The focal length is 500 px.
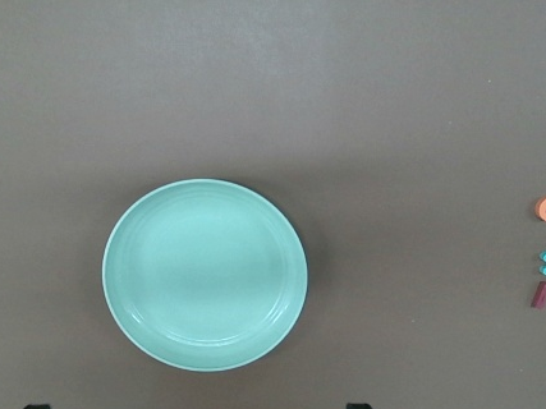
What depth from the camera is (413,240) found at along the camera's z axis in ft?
1.647

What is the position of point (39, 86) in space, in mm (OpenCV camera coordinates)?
(-217, -110, 446)

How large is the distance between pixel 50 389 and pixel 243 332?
223mm

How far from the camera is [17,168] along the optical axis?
1.510ft

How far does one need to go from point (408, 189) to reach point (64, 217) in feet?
1.106

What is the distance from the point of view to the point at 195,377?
0.519 m

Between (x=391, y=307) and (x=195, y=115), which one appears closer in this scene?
(x=195, y=115)

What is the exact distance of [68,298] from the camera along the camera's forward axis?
491 mm

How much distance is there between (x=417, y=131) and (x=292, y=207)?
13.7cm

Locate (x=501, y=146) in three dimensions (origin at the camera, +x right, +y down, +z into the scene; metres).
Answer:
(0.215, -0.054, 0.489)

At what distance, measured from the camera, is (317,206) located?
48.9cm

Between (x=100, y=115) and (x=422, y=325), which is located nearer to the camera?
(x=100, y=115)

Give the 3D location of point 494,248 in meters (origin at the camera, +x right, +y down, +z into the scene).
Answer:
(0.219, 0.045, 0.510)

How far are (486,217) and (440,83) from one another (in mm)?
139

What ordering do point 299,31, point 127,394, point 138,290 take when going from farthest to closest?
1. point 127,394
2. point 138,290
3. point 299,31

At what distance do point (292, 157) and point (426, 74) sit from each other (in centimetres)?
14.3

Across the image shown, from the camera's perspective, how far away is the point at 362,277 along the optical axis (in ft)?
1.662

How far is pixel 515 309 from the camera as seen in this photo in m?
0.525

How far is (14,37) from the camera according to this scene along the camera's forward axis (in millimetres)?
436

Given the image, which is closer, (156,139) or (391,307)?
(156,139)

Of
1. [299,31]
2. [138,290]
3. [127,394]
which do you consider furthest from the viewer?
[127,394]

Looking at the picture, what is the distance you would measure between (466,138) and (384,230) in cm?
11.4

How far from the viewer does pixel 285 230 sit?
0.471 metres
